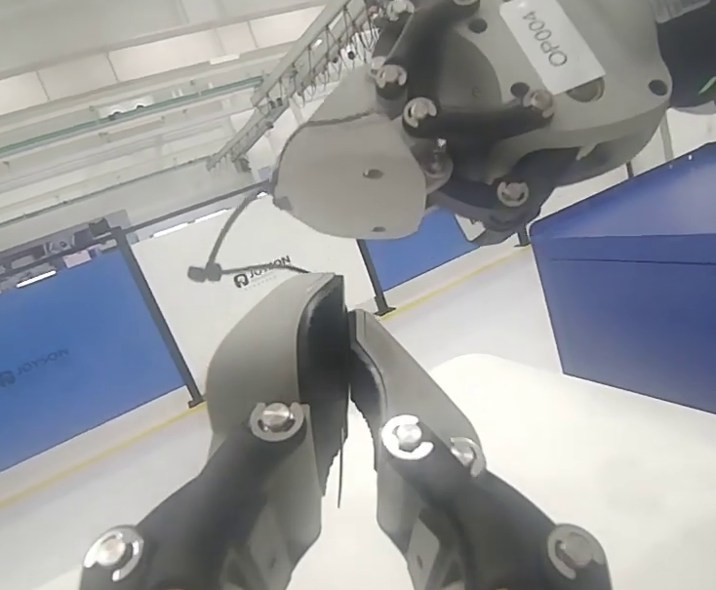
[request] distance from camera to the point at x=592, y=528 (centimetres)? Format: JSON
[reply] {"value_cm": 33.6}
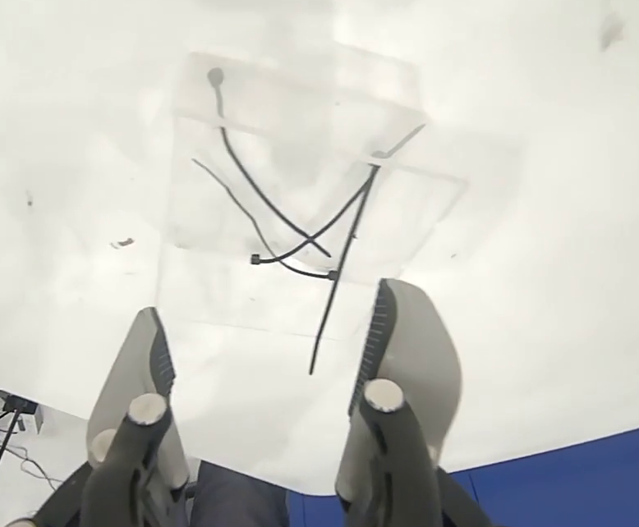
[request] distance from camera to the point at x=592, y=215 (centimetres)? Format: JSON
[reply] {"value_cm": 20.5}
